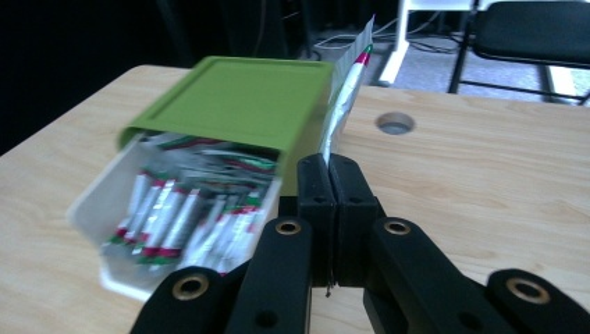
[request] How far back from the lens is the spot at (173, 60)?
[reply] 1199 mm, roughly.
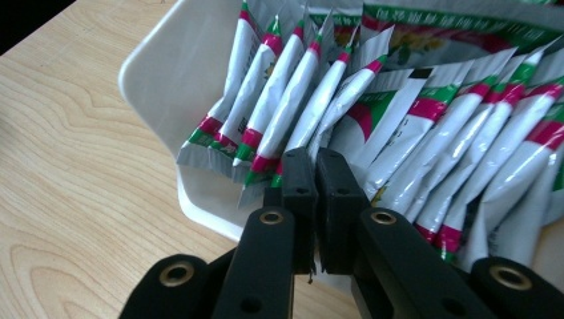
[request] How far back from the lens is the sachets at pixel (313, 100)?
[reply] 119 mm, roughly.
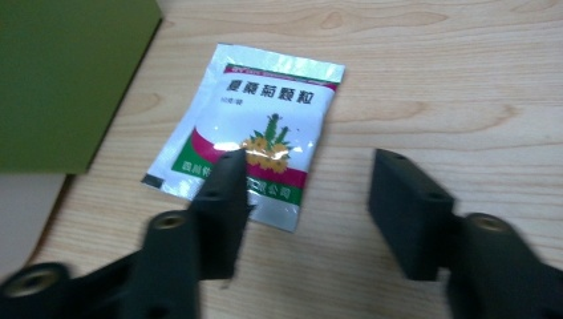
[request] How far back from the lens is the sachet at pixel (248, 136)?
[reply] 127 mm, roughly.
